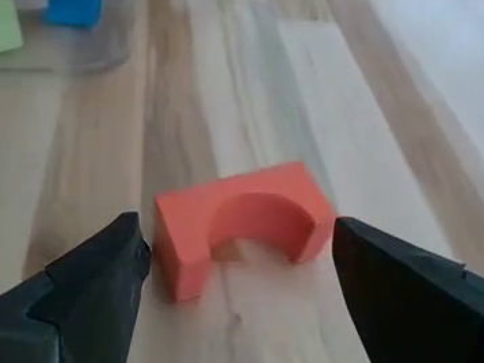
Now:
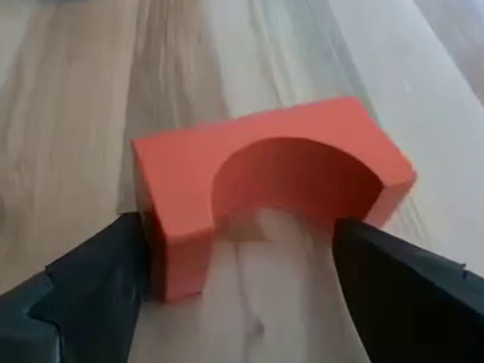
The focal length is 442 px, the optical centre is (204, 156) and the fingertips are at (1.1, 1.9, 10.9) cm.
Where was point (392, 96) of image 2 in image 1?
[338, 152]
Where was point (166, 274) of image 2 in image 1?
[177, 285]
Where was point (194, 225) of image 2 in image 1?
[198, 255]
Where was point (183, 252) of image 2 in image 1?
[190, 271]
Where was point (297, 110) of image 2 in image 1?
[263, 172]
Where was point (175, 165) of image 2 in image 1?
[184, 216]
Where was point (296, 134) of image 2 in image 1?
[262, 190]
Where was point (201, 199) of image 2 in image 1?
[201, 237]
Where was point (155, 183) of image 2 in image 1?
[171, 227]
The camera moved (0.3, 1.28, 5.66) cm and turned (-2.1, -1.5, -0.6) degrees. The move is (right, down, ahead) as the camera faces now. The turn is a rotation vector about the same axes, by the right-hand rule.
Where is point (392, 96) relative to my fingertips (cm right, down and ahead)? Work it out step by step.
Match in image 1: (338, 152)
Lens distortion: small
Without the rotation = (338, 152) rotated by (2.1, 1.5, 0.6) degrees = (351, 137)
Parallax in x = 351 − 392 = -41 px
Pixels from centre = 351 − 204 = 147 px
Depth = (focal length × move right − pixels from centre × move ahead) ÷ parallax = (442 × 0.3 − 147 × 5.66) ÷ (-41) = (132.6 − 832.02) ÷ (-41) = -699.42 ÷ (-41) = 17.1 cm
Right of the camera = (x − centre x) × depth ÷ focal length = (392 − 204) × 17.1 ÷ 442 = 7.3 cm
Down from the camera = (y − centre y) × depth ÷ focal length = (96 − 156) × 17.1 ÷ 442 = -2.3 cm
Offset = (right, down, depth) − fingertips = (7.3, -2.3, 17.1) − (1.1, 1.9, 10.9) = (6.2, -4.2, 6.2) cm
Between the fingers? no
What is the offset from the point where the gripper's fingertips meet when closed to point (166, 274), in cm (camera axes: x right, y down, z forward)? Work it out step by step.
Match in image 1: (177, 285)
Lens distortion: small
Without the rotation = (177, 285) rotated by (2.1, 1.5, 0.6) degrees = (188, 267)
Parallax in x = 188 − 166 = 22 px
Pixels from centre = 188 − 204 = -16 px
Depth = (focal length × move right − pixels from centre × move ahead) ÷ parallax = (442 × 0.3 − (-16) × 5.66) ÷ 22 = (132.6 − (-90.56)) ÷ 22 = 223.16 ÷ 22 = 10.1 cm
Right of the camera = (x − centre x) × depth ÷ focal length = (166 − 204) × 10.1 ÷ 442 = -0.9 cm
Down from the camera = (y − centre y) × depth ÷ focal length = (274 − 156) × 10.1 ÷ 442 = 2.7 cm
Offset = (right, down, depth) − fingertips = (-0.9, 2.7, 10.1) − (1.1, 1.9, 10.9) = (-2.0, 0.8, -0.8) cm
Between the fingers? yes
